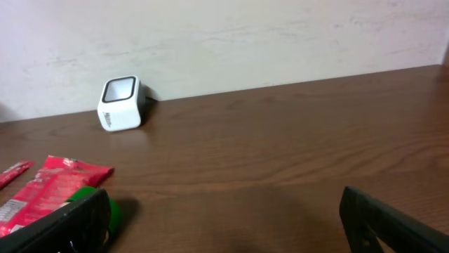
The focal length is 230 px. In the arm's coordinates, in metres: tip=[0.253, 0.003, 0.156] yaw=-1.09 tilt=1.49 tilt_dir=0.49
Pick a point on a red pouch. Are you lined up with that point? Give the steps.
Red pouch: at (66, 174)
Going straight down, the gripper lands: below the picture
Offset right in the picture ~ -0.263 m
Offset up in the picture ~ 0.197 m
Picture right, in the arm's axes = (cos(yaw), sin(yaw)) = (cos(-1.09), sin(-1.09)) = (0.462, -0.887)
Picture up, in the arm's axes = (-sin(yaw), cos(yaw)) = (0.887, 0.462)
Move = offset right * picture right + offset up * picture up = -0.263 * (0.462, -0.887) + 0.197 * (0.887, 0.462) = (0.053, 0.324) m
Target = tip + move = (0.253, 0.003) + (0.053, 0.324) = (0.306, 0.327) m
Distance to move = sqrt(0.053**2 + 0.324**2) = 0.328 m
Lined up (within 0.02 m)? 0.328 >= 0.02, so no
